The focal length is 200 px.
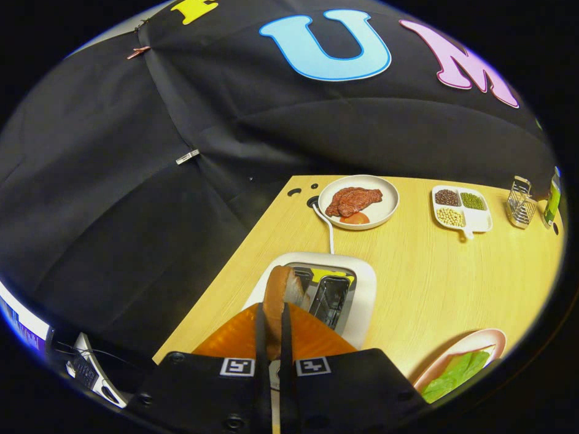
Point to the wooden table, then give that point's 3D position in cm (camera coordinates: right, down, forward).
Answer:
(430, 279), at (24.4, 11.7, 26.8)

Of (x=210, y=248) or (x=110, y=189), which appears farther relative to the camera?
(x=210, y=248)

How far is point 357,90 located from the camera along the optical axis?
15.64 inches

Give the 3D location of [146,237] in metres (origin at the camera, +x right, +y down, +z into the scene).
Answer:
(-0.494, 0.078, 0.568)

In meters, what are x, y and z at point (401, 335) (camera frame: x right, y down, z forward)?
(0.169, 0.195, 0.211)

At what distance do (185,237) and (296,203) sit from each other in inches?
18.03

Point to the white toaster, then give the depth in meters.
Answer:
(362, 291), 0.145 meters

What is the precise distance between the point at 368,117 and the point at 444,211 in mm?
330

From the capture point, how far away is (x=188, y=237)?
70.7cm

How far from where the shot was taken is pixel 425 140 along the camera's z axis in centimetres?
41.6

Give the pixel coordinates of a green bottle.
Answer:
(552, 199)

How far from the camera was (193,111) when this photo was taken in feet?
2.028

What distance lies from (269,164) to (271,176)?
0.062 m

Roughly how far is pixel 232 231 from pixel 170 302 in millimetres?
451

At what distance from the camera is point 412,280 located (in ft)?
0.918

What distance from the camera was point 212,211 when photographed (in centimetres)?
80.0

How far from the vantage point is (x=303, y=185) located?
2.076 feet

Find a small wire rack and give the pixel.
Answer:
[520, 204]

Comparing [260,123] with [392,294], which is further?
[260,123]

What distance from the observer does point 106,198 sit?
443 mm

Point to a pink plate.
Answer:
[485, 339]

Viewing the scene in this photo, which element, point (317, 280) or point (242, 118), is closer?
point (317, 280)
